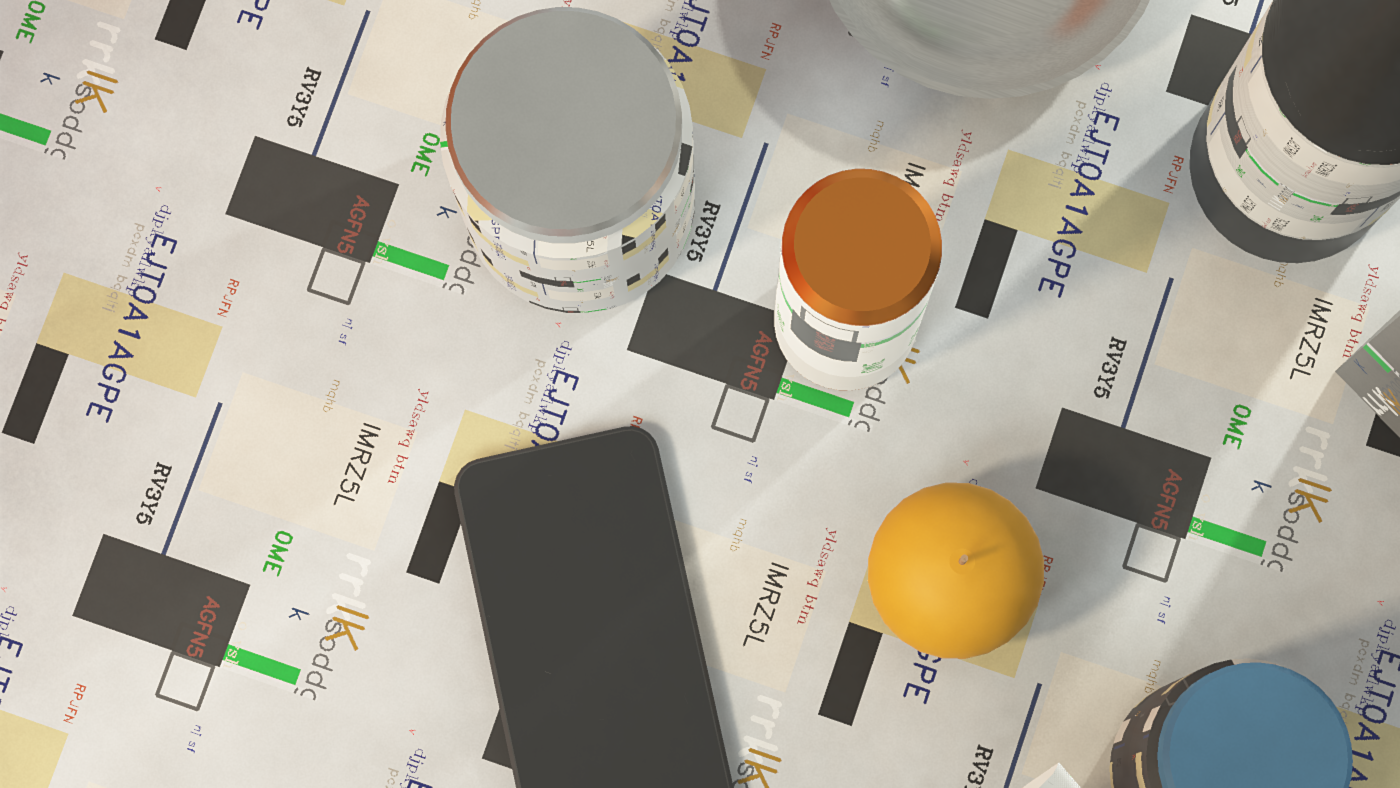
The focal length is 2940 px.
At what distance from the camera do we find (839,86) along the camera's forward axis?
1.11m

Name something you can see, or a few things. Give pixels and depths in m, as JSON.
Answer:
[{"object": "jar", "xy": [571, 159], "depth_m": 0.984}]

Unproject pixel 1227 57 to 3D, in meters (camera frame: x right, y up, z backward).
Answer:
(0.200, 0.127, -1.115)

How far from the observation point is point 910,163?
1108mm

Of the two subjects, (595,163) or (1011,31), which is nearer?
(595,163)

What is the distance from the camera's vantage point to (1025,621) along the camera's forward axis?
1042mm

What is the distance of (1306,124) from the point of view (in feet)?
3.10

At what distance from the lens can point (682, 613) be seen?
1.07m

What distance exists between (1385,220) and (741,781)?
0.32 m

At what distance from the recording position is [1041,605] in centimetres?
108.0

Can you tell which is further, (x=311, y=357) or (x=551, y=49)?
(x=311, y=357)

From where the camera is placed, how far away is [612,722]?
41.95 inches

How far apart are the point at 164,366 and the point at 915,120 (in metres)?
0.30

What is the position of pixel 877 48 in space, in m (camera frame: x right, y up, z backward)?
(0.066, 0.128, -1.088)

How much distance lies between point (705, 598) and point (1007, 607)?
118mm

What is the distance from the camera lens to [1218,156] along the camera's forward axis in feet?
3.45

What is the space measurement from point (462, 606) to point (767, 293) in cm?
16.2
